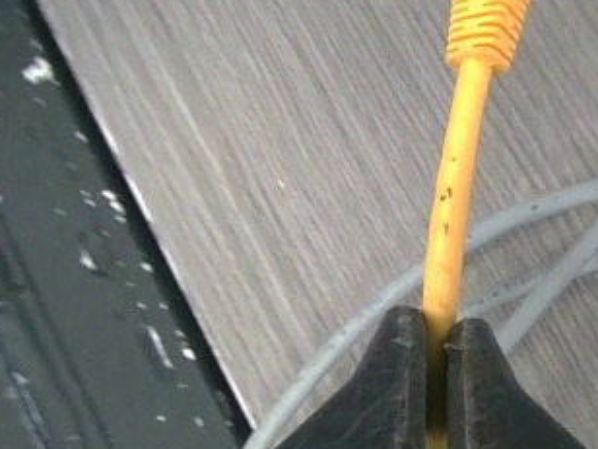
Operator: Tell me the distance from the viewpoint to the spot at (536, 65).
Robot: ~27.0 cm
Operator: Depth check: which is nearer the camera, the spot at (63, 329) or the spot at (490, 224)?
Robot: the spot at (490, 224)
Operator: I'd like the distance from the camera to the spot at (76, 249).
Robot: ~30.8 cm
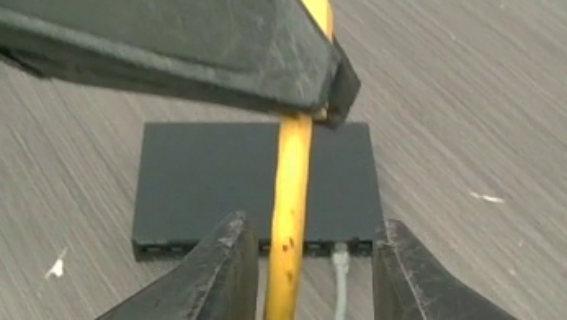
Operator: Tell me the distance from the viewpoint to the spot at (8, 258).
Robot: ~45.3 cm
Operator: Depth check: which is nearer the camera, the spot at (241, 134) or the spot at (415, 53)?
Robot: the spot at (241, 134)
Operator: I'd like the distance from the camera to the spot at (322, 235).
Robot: ~44.3 cm
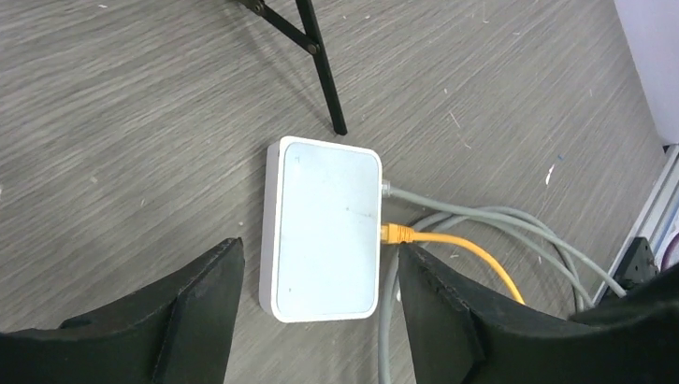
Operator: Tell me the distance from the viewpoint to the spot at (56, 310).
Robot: ~17.8 cm
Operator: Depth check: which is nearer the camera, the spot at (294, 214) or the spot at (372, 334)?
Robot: the spot at (294, 214)
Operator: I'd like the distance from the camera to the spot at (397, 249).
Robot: ~29.7 cm
